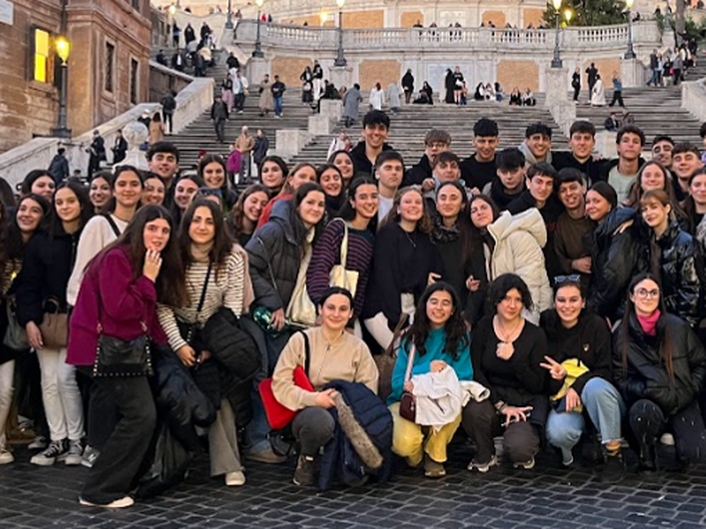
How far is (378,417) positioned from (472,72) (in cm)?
4174

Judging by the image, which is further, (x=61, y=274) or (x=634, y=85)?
(x=634, y=85)

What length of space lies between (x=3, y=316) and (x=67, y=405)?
776 mm

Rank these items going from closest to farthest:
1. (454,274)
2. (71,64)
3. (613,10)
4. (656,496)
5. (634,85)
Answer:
(656,496) → (454,274) → (71,64) → (634,85) → (613,10)

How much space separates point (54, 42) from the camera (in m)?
30.4

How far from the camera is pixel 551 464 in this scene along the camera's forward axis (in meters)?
6.50

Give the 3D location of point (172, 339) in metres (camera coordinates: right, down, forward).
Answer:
(-1.13, 0.47, 6.21)

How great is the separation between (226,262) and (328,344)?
88 centimetres

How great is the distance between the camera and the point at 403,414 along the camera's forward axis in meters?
6.38

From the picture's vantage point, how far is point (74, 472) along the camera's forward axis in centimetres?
682

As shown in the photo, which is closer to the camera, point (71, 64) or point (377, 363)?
point (377, 363)

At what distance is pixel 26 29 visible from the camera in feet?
94.4

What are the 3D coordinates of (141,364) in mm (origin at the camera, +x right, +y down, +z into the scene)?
(-1264, 604, 5975)

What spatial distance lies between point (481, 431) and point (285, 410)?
1.32 m

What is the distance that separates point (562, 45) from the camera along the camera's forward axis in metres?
46.1

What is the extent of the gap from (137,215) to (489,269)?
99.1 inches

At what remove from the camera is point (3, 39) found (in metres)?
27.5

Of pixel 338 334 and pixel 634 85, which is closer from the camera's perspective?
pixel 338 334

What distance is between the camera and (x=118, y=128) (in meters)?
28.4

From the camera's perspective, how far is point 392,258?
6.78m

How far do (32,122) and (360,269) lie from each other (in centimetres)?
2462

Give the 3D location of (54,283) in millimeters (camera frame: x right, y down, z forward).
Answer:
(-2067, 119, 6947)

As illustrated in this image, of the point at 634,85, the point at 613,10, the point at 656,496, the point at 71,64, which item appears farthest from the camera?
the point at 613,10
